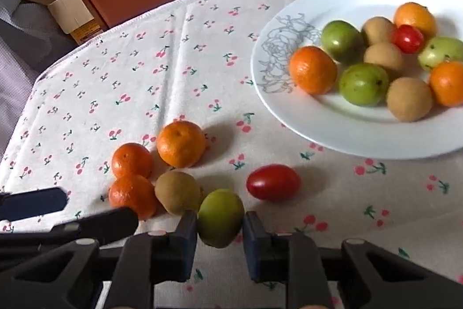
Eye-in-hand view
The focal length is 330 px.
(1) If the wrist camera rolled 180 degrees about its lens axis, on which side of the red tomato at (273, 182) would the kiwi appear, right or left?
Solution: Right
(2) Reading the scene left to right like a line of text, which comes first, the red tomato at (273, 182) or the kiwi?
Solution: The kiwi
